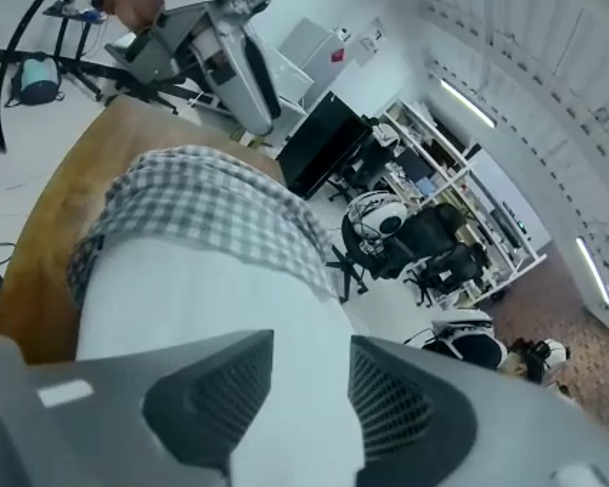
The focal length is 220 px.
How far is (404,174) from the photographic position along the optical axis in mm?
3025

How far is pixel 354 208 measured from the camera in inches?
62.72

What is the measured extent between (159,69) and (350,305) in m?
1.789

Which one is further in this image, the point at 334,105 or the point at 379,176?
the point at 379,176

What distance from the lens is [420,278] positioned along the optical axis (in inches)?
109.26

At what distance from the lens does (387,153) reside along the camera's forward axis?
2.223 meters

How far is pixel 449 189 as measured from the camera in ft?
9.836

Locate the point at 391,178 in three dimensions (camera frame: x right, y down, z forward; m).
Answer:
(1.188, -0.884, 2.795)

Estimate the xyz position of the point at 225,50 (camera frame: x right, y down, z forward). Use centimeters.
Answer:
(-6.5, -14.8, 13.3)

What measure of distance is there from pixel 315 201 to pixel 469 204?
244.8cm

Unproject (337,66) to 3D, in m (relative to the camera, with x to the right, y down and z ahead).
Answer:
(0.316, -1.838, 1.879)

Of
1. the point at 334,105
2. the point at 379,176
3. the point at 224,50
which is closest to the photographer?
the point at 224,50

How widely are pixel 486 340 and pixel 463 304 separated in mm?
2565

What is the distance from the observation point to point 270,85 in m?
0.221

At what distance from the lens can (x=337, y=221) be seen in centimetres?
245.5

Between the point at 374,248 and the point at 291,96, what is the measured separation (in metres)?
1.268

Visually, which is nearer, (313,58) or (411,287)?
(313,58)

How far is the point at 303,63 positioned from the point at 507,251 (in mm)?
3840

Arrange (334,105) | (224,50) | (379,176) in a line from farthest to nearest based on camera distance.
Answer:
(379,176) > (334,105) > (224,50)

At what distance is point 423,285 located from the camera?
2.725 meters

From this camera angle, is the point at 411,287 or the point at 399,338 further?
the point at 411,287

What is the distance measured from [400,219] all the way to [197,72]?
1.539 m

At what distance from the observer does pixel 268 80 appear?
217 mm
